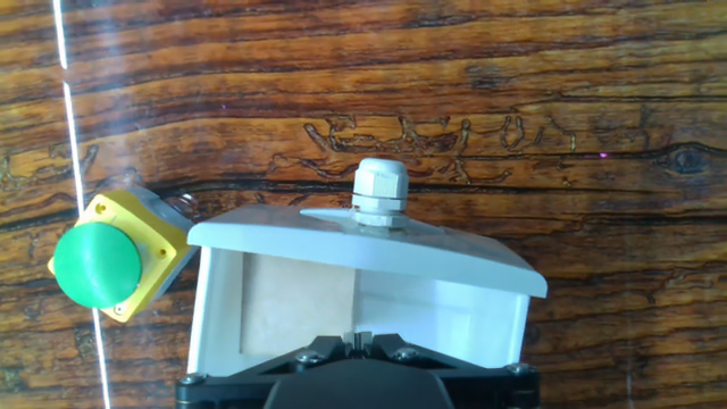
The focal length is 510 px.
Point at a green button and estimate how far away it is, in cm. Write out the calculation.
Location: (97, 260)
Edges: (53, 265), (140, 265)
Span in the image = 140 - 53 = 87 px
Physical span ~ 5.6 cm
Depth = focal length * physical span / span in the image = 510 * 5.6 / 87 = 32.8 cm
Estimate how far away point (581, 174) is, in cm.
41.5
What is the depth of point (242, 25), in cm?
41.2
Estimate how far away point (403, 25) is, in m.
0.41
